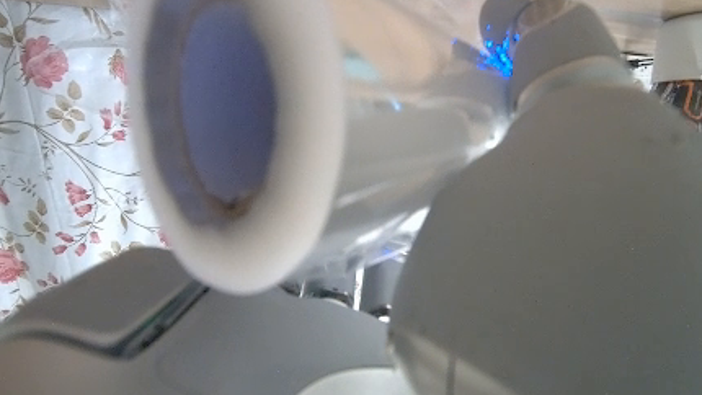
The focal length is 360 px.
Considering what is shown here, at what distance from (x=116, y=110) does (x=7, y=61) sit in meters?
0.142

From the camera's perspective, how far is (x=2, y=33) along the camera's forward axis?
55.6 cm

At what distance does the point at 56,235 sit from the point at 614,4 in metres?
0.929

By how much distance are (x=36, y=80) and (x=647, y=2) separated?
0.890 m

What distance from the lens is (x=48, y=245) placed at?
2.083ft

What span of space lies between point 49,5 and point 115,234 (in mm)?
337

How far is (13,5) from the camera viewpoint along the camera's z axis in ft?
1.800

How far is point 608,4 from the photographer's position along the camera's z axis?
501 millimetres

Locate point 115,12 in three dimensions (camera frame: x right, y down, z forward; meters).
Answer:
(-0.353, -0.256, 0.572)

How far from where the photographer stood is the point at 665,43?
567mm

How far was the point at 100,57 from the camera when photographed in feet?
1.974

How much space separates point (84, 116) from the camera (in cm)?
60.9

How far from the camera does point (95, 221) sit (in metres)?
0.647

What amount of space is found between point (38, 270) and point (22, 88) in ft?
0.917

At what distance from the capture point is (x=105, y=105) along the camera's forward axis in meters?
0.620

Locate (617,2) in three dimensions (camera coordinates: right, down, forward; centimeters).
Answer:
(36.8, -24.7, 49.4)

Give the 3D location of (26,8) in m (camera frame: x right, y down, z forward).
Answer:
(-0.465, -0.250, 0.552)
